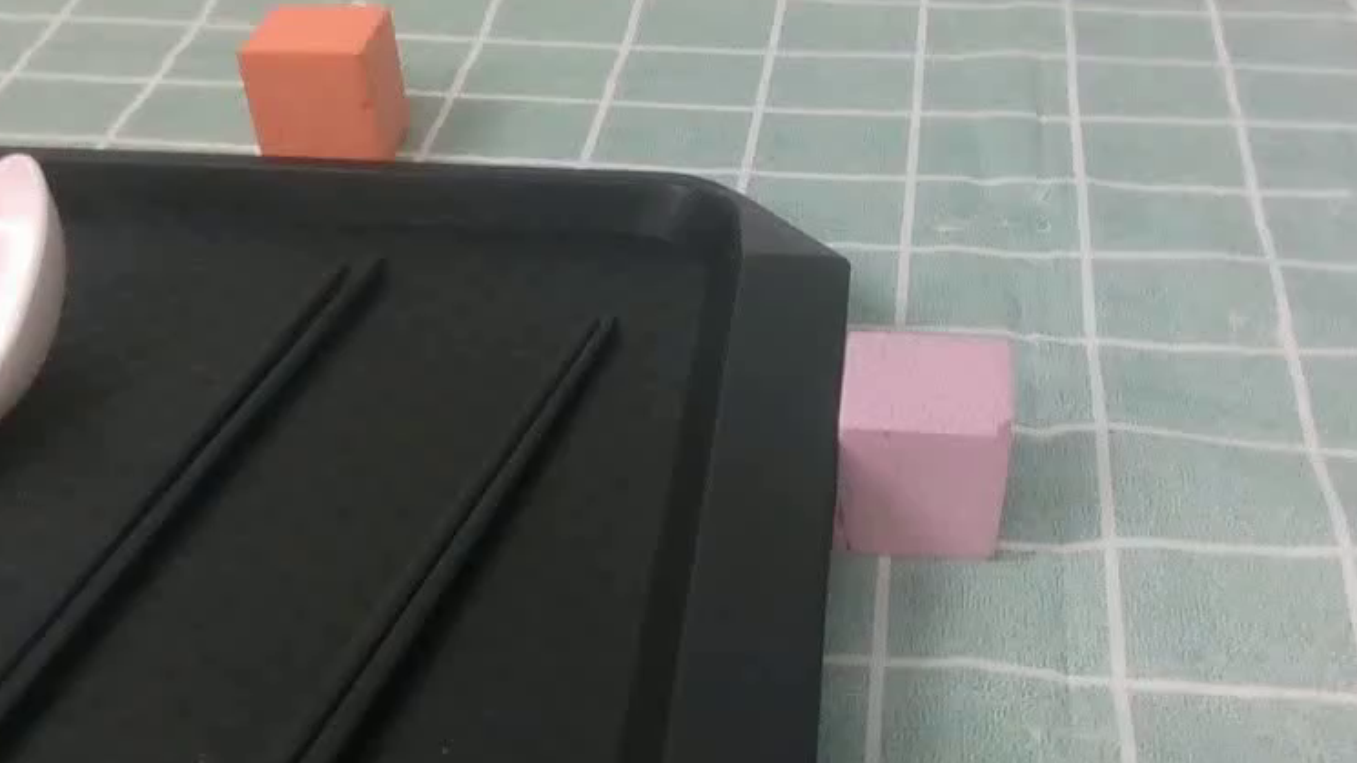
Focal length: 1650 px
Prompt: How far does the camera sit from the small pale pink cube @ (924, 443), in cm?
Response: 32.4

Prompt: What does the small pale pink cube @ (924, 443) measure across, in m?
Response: 0.033

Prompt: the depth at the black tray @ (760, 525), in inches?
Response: 12.0

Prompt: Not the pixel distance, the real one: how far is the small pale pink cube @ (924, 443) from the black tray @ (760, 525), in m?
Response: 0.041

